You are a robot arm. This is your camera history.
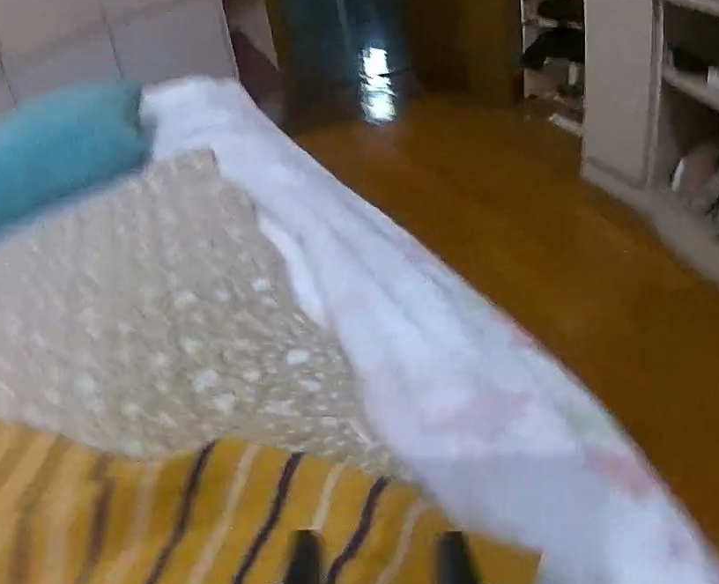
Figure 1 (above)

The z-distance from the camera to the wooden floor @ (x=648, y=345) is 1.03 m.
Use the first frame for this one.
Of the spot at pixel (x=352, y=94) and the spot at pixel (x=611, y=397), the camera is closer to the spot at pixel (x=611, y=397).
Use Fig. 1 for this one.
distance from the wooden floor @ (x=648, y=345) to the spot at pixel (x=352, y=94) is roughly 2.25 m
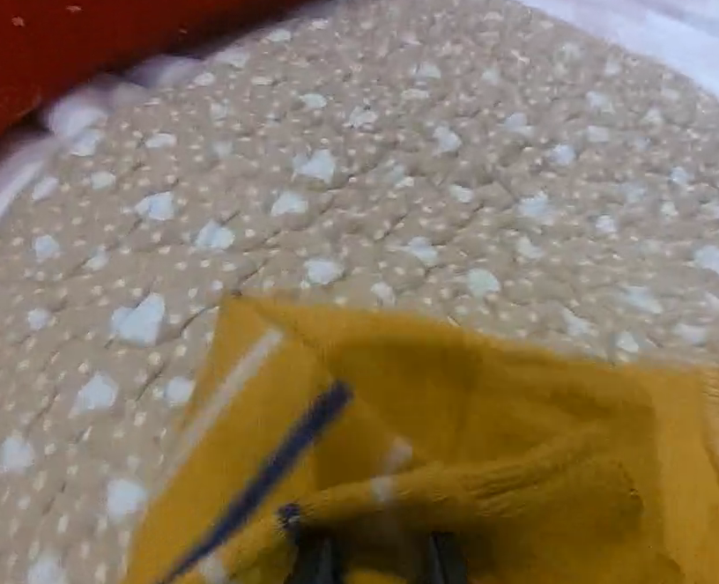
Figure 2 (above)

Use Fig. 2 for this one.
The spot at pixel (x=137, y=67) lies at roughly 0.26 m from the camera.
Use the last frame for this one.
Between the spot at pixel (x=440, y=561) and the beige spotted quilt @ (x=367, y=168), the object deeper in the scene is the beige spotted quilt @ (x=367, y=168).
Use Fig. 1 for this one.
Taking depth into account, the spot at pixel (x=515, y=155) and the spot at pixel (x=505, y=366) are 1.75 m apart.
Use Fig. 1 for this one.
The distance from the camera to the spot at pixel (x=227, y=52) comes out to 2.05 m.
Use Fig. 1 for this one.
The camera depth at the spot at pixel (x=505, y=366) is 0.31 m.
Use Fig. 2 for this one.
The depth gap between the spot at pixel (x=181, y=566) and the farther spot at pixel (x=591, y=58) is 0.18 m.
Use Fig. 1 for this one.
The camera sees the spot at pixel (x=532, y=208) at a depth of 1.55 m.
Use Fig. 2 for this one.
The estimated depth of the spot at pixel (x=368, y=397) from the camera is 0.12 m.
